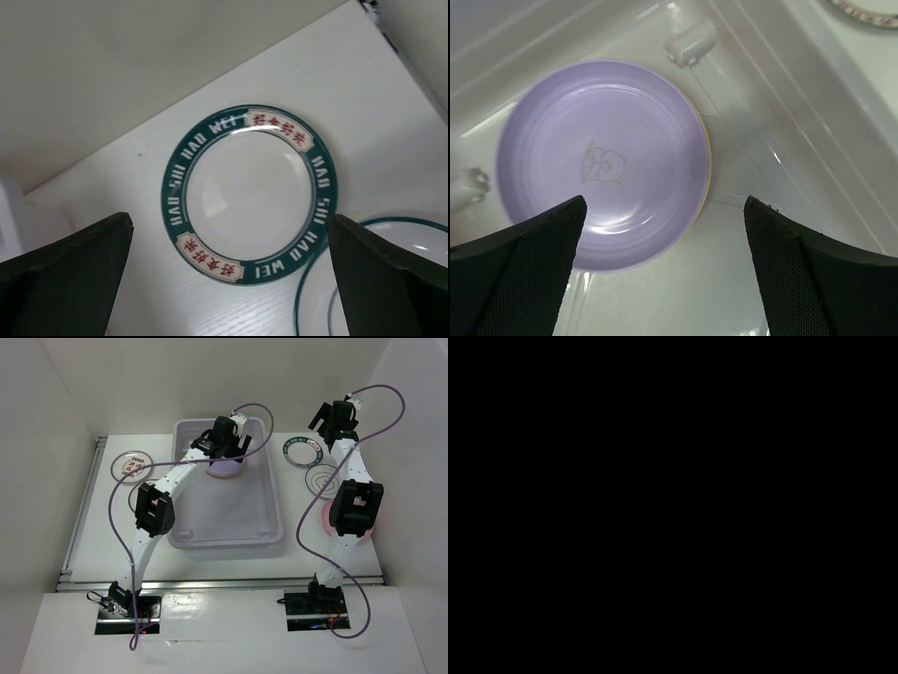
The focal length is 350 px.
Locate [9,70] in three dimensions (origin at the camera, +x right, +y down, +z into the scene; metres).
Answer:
(-0.167, -0.076, 0.278)

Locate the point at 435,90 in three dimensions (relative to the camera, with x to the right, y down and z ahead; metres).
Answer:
(0.202, -0.073, 0.318)

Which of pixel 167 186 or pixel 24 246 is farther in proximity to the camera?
pixel 167 186

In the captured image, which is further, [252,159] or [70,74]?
[252,159]

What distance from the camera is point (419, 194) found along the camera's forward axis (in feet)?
0.987

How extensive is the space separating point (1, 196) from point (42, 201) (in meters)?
0.130

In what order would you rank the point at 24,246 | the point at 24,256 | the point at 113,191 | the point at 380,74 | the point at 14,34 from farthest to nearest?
the point at 113,191 > the point at 380,74 > the point at 24,246 > the point at 14,34 > the point at 24,256

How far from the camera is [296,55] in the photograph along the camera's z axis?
36.8 cm

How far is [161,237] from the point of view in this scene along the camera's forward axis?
37.4cm

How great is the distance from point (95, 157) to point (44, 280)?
1.173ft

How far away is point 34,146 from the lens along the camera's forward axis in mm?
373

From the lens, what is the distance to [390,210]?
30.5 centimetres

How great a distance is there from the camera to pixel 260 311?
0.324 meters

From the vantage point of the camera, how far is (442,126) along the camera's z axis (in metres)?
0.307

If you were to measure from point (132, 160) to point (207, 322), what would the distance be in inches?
7.75

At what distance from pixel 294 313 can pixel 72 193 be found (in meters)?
0.291

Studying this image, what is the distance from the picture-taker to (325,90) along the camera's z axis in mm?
350

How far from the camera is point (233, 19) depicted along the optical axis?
322 millimetres

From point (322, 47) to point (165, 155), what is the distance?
20.5 centimetres

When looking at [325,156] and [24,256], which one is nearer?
[24,256]

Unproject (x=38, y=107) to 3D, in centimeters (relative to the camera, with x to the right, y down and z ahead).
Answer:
(-17.0, -5.6, 32.7)

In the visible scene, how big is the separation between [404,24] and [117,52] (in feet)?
0.895

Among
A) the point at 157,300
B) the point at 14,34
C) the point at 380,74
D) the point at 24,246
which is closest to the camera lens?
the point at 14,34
